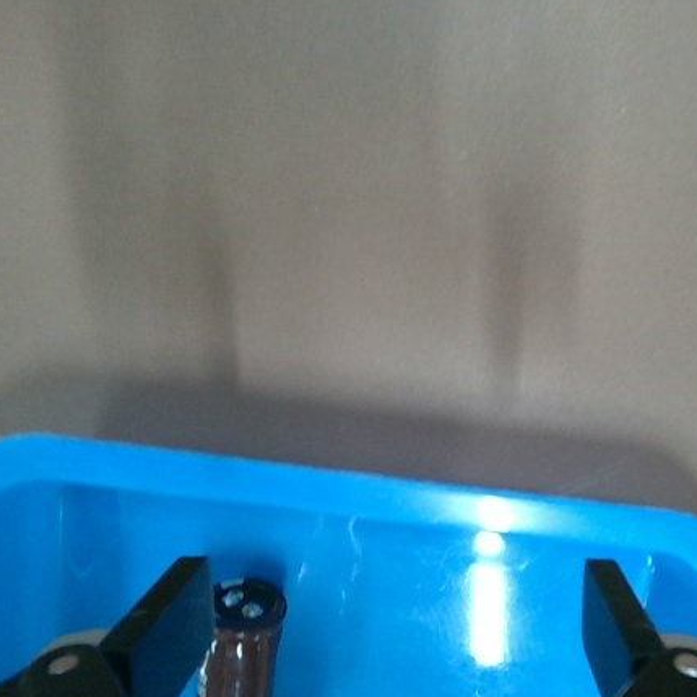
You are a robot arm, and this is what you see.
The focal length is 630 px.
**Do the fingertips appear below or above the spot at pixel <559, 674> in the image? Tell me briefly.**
In the image, the fingertips are above the spot at pixel <559, 674>.

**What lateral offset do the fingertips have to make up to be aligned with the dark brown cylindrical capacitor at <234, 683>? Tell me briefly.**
About 5.7 centimeters to the left.

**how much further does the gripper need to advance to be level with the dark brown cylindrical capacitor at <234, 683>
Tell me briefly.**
4.0 centimeters forward.

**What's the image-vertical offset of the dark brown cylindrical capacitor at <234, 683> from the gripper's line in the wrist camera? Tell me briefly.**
5.1 centimeters down in the tool frame.

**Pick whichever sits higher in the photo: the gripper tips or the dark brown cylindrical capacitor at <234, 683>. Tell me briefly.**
In the photo, the gripper tips appear higher than the dark brown cylindrical capacitor at <234, 683>.

